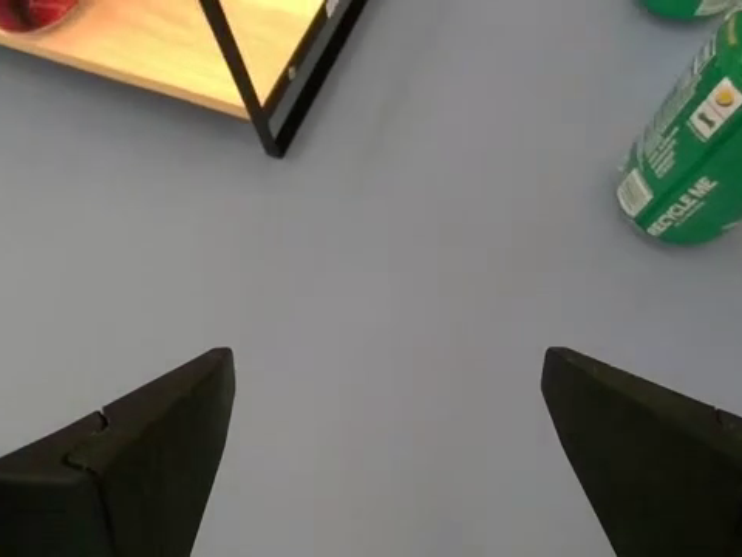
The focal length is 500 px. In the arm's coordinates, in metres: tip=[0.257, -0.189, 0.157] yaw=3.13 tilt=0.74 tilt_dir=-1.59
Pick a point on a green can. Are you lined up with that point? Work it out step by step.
Green can: at (710, 140)
Where the gripper would land if it went straight down: (363, 439)
Error right in the picture ≈ 0.137 m
Error up in the picture ≈ 0.104 m
Picture right, in the arm's axes = (cos(yaw), sin(yaw)) = (cos(3.13), sin(3.13)) = (-1.000, 0.012)
Picture up, in the arm's axes = (-sin(yaw), cos(yaw)) = (-0.012, -1.000)
Move = error right · picture right + error up · picture up = 0.137 · (-1.000, 0.012) + 0.104 · (-0.012, -1.000) = (-0.138, -0.102) m
Goal = tip + move = (0.257, -0.189) + (-0.138, -0.102) = (0.119, -0.291) m
Distance to move = √((-0.138)² + (-0.102)²) = 0.172 m
Lined up (within 0.02 m)? 0.172 ≥ 0.02, so no
